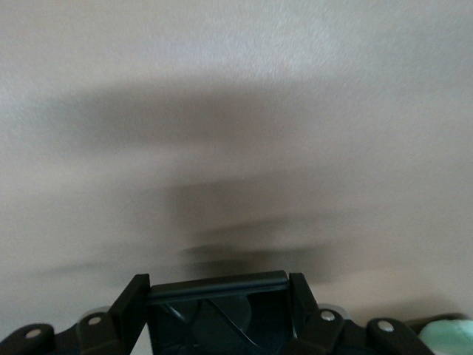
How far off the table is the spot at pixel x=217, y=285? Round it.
About 2 cm.

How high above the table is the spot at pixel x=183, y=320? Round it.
About 3 cm.

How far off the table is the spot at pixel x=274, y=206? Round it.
About 0 cm.

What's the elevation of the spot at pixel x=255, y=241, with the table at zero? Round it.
About 0 cm.

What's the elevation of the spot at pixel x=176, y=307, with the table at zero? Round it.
About 3 cm.

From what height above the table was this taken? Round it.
About 15 cm.

